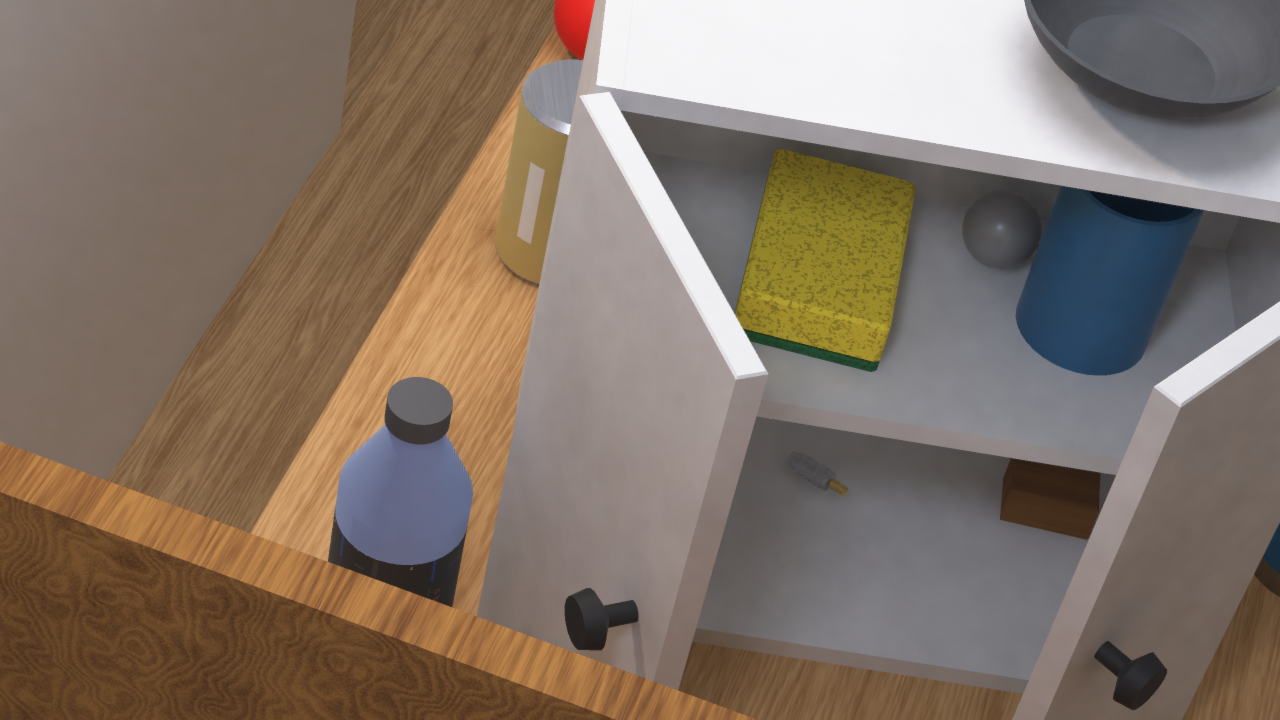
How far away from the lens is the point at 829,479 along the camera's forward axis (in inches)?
59.49

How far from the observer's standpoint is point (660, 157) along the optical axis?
142.7 cm

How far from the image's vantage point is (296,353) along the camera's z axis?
2.591 m

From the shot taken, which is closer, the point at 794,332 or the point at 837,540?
the point at 794,332

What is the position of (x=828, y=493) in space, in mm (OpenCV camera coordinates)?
(103, 73, 1516)

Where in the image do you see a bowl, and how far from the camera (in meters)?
(1164, 52), 1.267 meters

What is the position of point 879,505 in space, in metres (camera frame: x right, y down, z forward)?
(0.130, 0.079, 1.517)

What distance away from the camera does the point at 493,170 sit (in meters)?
1.675

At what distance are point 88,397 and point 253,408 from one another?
24.7 centimetres

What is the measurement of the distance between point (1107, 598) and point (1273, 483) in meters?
0.128

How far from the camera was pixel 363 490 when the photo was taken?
1.281 meters

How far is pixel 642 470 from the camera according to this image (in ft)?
3.880

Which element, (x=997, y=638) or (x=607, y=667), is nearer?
(x=607, y=667)

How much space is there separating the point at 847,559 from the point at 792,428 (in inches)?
3.78

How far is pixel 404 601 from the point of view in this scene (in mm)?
906

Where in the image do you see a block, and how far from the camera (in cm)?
(1050,497), 150.7 cm

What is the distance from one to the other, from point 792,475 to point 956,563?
10.2cm

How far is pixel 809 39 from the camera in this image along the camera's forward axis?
1.236 meters

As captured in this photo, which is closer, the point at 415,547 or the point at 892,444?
the point at 415,547
